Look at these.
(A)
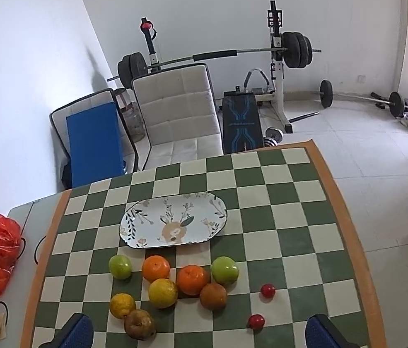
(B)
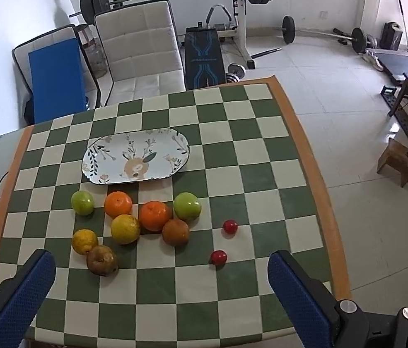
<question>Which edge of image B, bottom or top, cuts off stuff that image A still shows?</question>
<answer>top</answer>
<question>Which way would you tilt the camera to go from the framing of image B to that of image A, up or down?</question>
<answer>up</answer>
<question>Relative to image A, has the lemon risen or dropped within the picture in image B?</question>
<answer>risen</answer>
